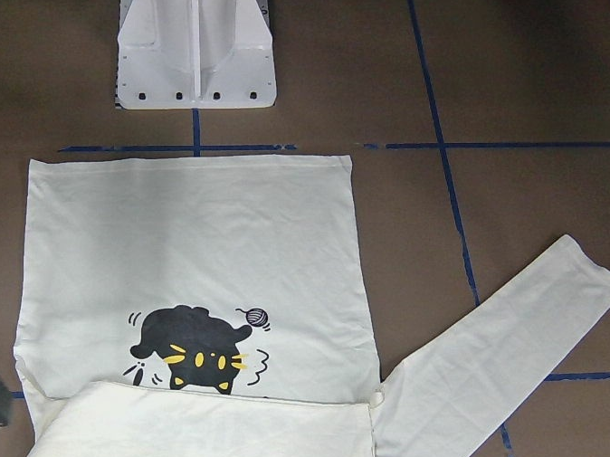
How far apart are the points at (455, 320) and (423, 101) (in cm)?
40.8
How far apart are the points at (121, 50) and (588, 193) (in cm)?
80.6
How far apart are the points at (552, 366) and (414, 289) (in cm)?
21.3
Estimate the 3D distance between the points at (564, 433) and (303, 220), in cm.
46.4
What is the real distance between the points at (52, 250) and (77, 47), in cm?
40.2
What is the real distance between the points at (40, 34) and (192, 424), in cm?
73.8
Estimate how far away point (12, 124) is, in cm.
100.7
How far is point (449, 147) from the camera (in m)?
1.02
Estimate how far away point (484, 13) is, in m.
1.16
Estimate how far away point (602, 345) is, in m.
0.89
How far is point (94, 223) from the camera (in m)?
0.93
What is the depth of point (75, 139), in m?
0.99
